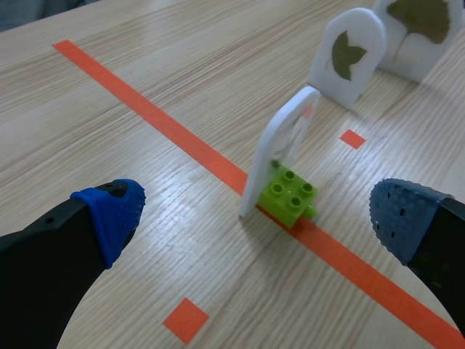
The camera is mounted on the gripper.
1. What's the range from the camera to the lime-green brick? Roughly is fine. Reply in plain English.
Roughly 8 inches.
